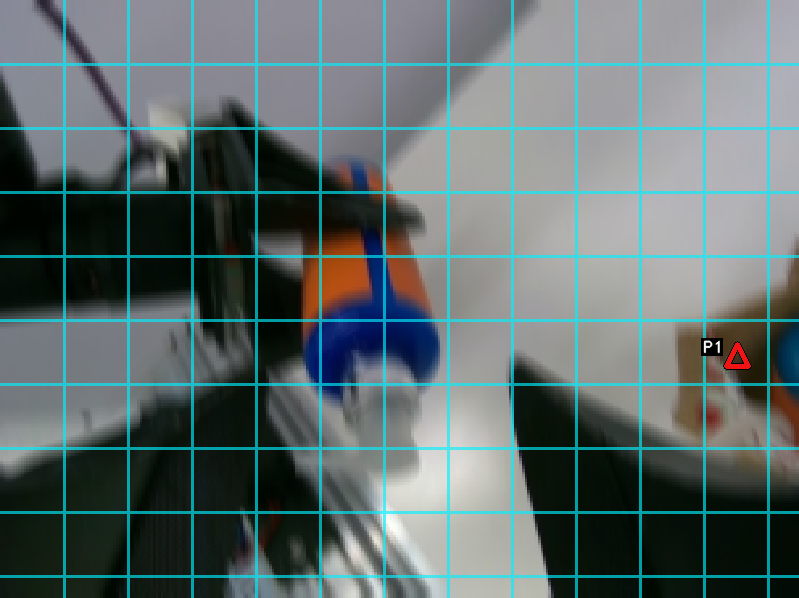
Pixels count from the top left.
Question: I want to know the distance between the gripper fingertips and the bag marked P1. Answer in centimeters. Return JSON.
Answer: {"estimate_cm": 19.4}

